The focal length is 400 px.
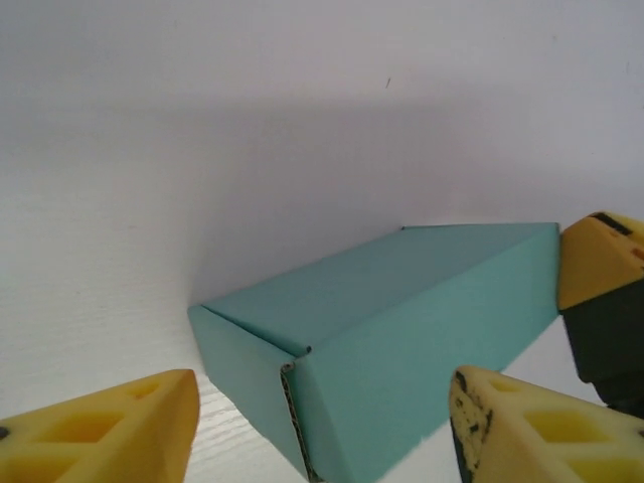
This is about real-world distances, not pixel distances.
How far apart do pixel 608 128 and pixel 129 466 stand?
1.723ft

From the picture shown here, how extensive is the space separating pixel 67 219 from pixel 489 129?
290 millimetres

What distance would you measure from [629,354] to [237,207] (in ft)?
0.62

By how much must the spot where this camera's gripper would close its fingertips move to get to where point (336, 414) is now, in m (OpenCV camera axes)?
(0.003, 0.015, 0.019)

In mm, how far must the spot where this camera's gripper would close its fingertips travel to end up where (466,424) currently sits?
31

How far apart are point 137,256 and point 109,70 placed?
3.10 inches

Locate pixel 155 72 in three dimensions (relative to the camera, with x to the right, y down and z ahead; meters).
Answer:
(-0.072, -0.074, 0.172)

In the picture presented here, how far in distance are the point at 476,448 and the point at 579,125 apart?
16.40 inches

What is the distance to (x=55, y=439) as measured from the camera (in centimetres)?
6.6

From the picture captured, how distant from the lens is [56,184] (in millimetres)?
156

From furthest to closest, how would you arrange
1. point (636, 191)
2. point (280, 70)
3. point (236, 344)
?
1. point (636, 191)
2. point (280, 70)
3. point (236, 344)

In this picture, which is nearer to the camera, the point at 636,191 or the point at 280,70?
the point at 280,70

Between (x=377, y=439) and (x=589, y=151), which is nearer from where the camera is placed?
(x=377, y=439)

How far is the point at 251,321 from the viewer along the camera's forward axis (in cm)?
14.4

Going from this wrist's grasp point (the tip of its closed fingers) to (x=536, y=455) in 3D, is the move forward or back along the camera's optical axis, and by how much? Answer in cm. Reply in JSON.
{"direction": "back", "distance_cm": 3.7}

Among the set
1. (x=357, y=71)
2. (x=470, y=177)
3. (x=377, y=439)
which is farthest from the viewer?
(x=470, y=177)

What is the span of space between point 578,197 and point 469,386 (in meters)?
0.41

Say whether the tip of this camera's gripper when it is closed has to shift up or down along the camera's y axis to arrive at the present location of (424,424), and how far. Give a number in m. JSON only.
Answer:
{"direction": "down", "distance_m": 0.027}

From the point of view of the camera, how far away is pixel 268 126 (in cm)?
20.5

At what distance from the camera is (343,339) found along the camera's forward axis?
0.380 feet

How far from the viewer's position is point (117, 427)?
6.5 centimetres

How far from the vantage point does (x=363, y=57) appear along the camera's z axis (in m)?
0.23

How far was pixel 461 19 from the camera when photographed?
27.9cm

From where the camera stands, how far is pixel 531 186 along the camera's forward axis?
13.80 inches

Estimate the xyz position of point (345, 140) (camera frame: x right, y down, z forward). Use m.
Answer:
(0.016, -0.060, 0.233)

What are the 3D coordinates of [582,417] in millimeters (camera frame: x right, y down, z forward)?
(46, 30, 68)
